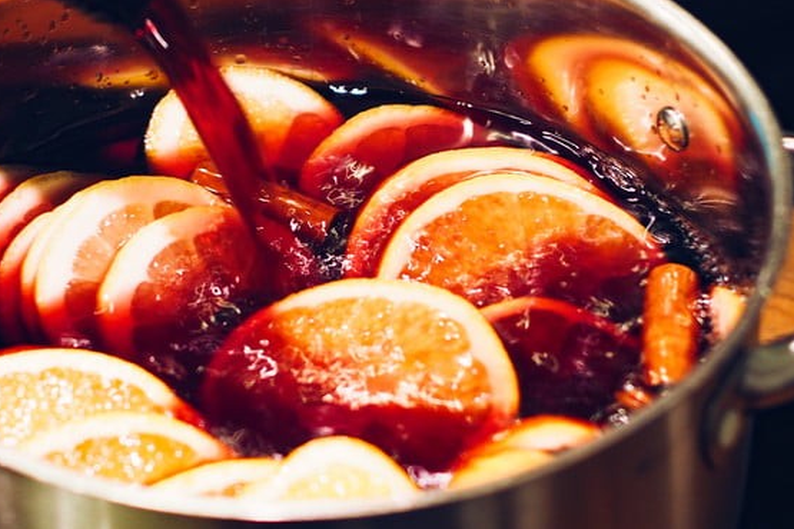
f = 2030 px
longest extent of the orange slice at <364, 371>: 7 centimeters
